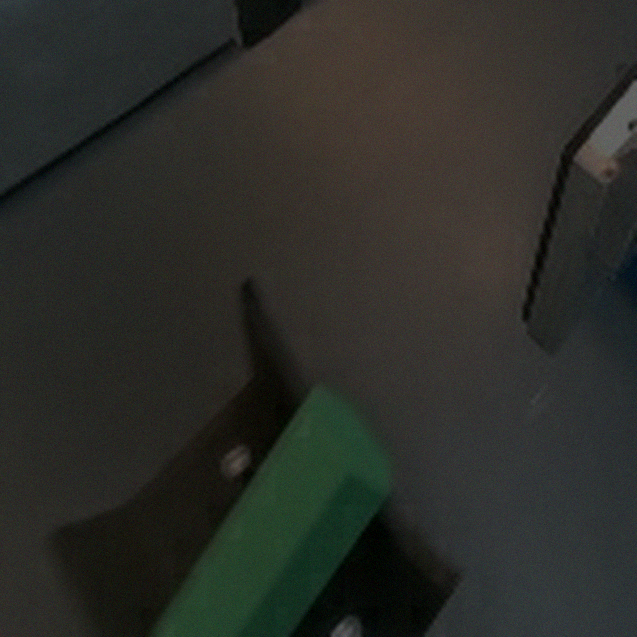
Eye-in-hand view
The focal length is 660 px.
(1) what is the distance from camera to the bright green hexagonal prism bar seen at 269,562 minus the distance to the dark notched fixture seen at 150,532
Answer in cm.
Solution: -6.8 centimetres
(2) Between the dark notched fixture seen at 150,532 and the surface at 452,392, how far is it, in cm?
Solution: 15.1 centimetres
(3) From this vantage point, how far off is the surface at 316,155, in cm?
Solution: 38.9 centimetres
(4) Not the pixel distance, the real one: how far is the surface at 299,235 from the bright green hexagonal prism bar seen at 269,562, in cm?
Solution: 16.6 centimetres
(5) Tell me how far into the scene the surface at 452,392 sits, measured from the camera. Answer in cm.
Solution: 33.5 centimetres
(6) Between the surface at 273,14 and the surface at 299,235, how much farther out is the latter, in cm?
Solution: 21.1 centimetres
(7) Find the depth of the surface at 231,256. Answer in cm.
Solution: 36.2 centimetres
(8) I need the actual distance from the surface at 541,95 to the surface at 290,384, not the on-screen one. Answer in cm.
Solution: 24.2 centimetres
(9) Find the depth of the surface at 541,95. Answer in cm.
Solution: 40.9 centimetres
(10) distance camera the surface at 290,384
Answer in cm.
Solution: 27.2 centimetres
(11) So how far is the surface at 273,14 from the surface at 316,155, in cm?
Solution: 23.3 centimetres
